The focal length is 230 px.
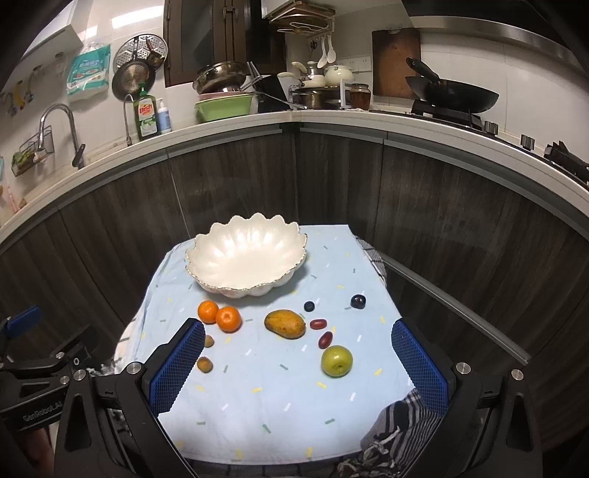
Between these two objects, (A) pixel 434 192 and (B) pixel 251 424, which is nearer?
(B) pixel 251 424

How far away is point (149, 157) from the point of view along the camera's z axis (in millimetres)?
503

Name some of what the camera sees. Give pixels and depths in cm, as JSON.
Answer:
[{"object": "scalloped white ceramic bowl", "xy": [246, 257], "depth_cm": 56.9}]

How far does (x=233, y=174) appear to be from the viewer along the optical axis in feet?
2.271

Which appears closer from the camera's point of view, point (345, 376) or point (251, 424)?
point (251, 424)

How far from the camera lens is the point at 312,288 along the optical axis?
0.477 m

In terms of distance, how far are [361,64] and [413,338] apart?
1328mm

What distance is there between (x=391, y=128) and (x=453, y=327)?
529mm

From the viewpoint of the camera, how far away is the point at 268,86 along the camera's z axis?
962mm

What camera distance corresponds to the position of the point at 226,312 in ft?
1.274

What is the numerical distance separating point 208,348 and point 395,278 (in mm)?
525

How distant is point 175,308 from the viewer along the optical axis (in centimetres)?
43.6

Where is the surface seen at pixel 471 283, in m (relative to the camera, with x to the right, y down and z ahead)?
(0.401, 0.069, 0.407)

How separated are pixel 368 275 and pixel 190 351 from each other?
1.476ft

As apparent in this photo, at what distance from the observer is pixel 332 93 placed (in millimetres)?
972

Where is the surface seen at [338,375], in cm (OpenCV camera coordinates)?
(6.4, 19.0, 31.2)

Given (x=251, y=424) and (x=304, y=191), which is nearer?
(x=251, y=424)

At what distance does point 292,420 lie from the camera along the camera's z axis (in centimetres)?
25.6
